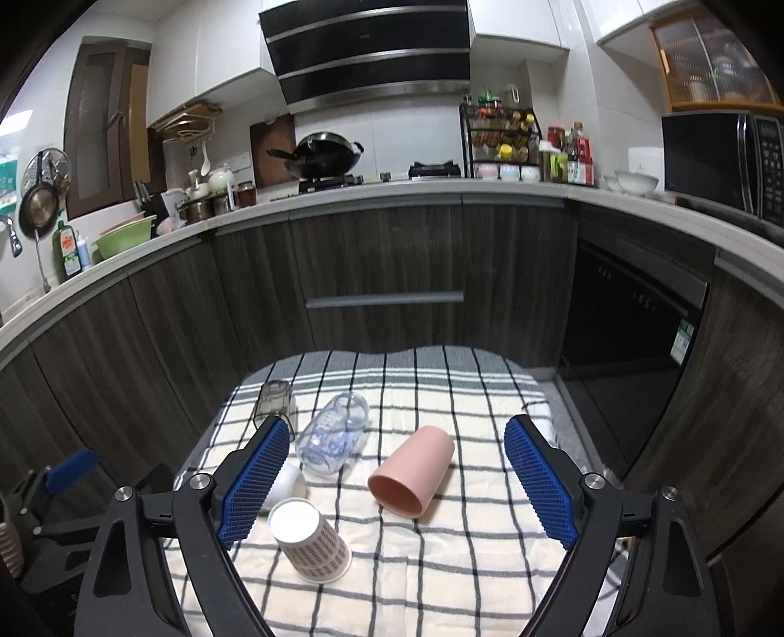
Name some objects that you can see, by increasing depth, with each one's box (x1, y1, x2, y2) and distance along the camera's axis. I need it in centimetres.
- patterned paper cup: [268, 497, 352, 584], 22.0 cm
- pink cup: [368, 426, 454, 519], 28.8 cm
- white cup: [262, 462, 306, 513], 31.0 cm
- clear plastic cup: [295, 392, 369, 475], 36.2 cm
- black wok: [267, 132, 364, 179], 99.2 cm
- white bowl: [520, 166, 540, 182], 104.5 cm
- black spice rack: [460, 102, 541, 178], 105.1 cm

